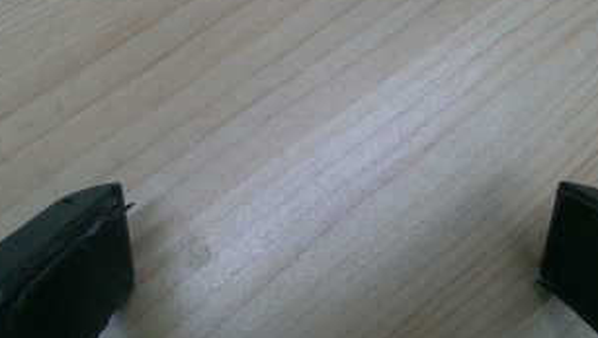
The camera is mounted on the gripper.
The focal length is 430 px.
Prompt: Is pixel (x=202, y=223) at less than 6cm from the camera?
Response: No

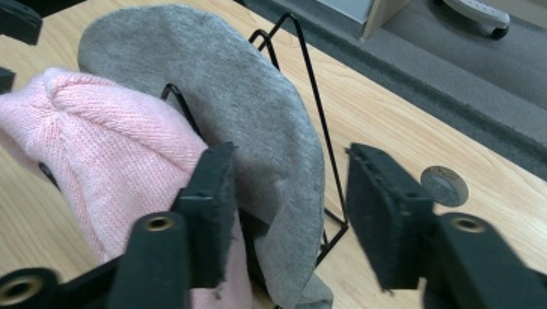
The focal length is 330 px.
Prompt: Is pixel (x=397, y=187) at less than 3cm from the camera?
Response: No

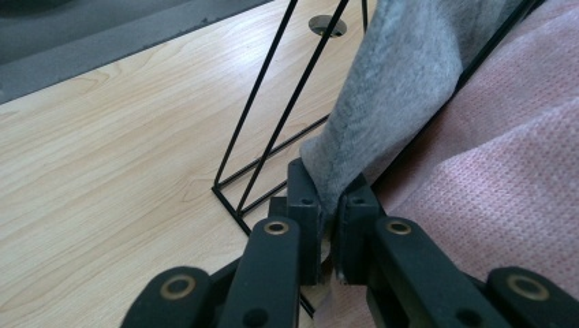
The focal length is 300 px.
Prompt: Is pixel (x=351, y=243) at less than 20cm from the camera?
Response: Yes

